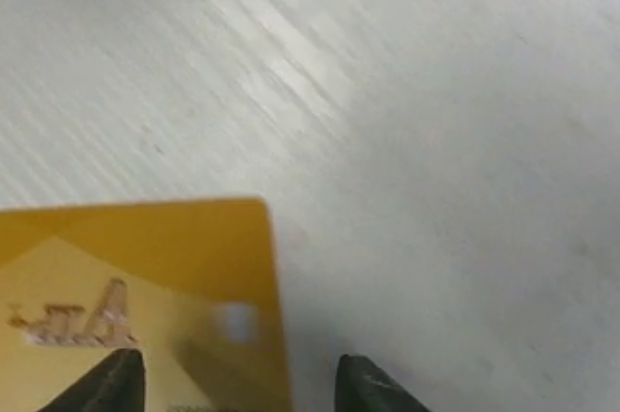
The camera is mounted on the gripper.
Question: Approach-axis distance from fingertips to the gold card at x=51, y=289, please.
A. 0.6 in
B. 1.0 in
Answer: B.

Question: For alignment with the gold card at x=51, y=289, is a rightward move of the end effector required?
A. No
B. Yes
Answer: A.

